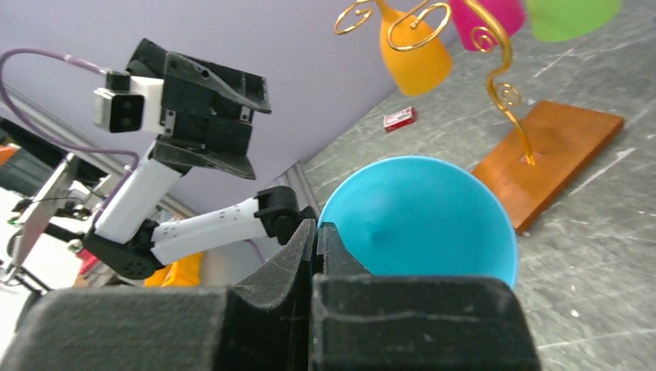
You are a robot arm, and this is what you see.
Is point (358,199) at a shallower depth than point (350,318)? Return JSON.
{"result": false}
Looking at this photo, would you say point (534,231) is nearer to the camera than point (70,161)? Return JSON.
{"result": true}
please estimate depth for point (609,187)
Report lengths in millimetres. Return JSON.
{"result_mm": 423}
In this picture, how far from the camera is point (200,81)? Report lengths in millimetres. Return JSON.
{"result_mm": 325}
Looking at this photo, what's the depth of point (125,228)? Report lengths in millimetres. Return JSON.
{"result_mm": 522}
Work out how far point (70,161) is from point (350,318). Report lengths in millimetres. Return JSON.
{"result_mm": 1167}
